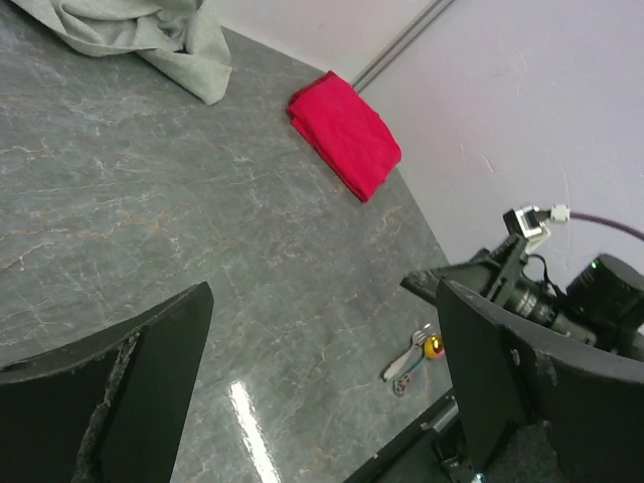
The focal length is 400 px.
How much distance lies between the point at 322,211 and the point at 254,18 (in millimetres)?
392

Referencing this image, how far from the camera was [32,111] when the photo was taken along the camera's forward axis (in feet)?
1.181

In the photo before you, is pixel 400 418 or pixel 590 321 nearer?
pixel 590 321

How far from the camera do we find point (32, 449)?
0.201 feet

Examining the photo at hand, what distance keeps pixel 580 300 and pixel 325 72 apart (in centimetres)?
71.6

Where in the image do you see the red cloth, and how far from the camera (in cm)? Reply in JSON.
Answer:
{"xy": [344, 136], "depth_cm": 73.1}

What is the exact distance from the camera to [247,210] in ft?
1.611

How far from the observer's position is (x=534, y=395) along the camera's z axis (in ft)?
0.264

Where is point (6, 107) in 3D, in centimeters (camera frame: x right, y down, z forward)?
(-28.4, -12.1, 34.5)

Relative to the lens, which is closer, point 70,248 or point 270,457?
point 70,248

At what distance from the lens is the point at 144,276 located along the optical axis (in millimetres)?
355

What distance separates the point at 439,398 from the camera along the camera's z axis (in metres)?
0.576

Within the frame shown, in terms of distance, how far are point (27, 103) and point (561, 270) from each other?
846 mm

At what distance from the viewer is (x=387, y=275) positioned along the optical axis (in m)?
0.647

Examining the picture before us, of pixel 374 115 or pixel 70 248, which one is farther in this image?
pixel 374 115

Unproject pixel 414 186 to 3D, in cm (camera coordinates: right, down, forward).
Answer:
(20.3, -13.3, 92.4)

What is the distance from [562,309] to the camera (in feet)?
1.367

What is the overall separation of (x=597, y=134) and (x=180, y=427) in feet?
2.715
